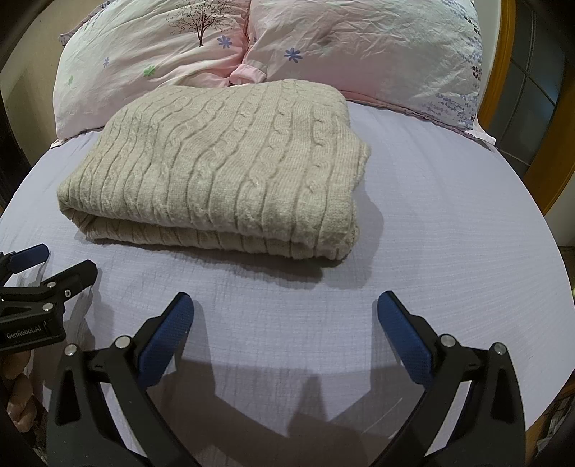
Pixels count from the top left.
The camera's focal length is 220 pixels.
Prompt: Measure the bed sheet seen at (449, 223) to pixel (345, 341), straight line. Measure in cm.
Response: 12 cm

Prompt: What's the z-distance of the bed sheet seen at (449, 223) from the camera? Measure in cm.
Response: 14 cm

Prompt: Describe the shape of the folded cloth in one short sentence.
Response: It is a roughly rectangular bundle with rounded edges.

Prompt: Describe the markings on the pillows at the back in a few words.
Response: small flowers and a tree design

Prompt: Tell me: pixel (437, 101) or pixel (241, 252), which is nearer the camera?
Response: pixel (241, 252)

Prompt: distance from camera to pixel (345, 341)? Measure in cm.
Response: 9 cm

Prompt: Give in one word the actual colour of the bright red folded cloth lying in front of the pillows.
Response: Beige

